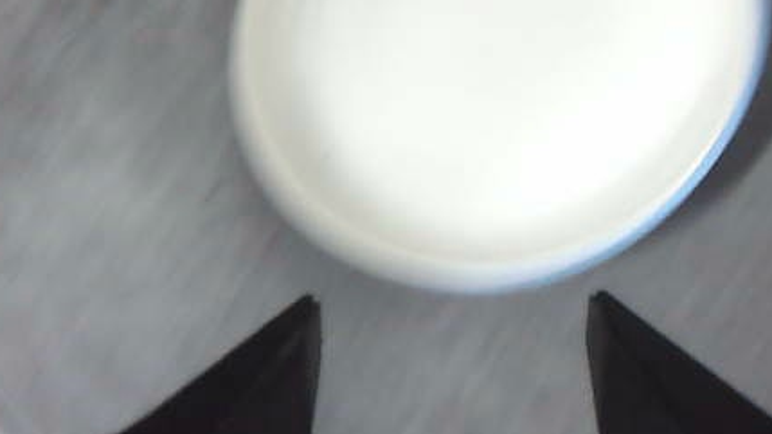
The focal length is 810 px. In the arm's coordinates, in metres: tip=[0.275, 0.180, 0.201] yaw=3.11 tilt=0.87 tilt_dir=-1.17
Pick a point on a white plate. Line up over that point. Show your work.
White plate: at (497, 44)
Spot straight below the gripper: (684, 401)
Gap right in the image ≈ -0.055 m
Gap up in the image ≈ 0.136 m
Image right, in the arm's axes = (cos(yaw), sin(yaw)) = (cos(3.11), sin(3.11)) = (-1.000, 0.032)
Image up, in the arm's axes = (-sin(yaw), cos(yaw)) = (-0.032, -1.000)
Move = gap right * image right + gap up * image up = -0.055 * (-1.000, 0.032) + 0.136 * (-0.032, -1.000) = (0.051, -0.138) m
Goal = tip + move = (0.275, 0.180) + (0.051, -0.138) = (0.326, 0.042) m
Distance to move = sqrt(0.051^2 + (-0.138)^2) = 0.147 m
Already lined up (within 0.02 m)? 0.147 >= 0.02, so no
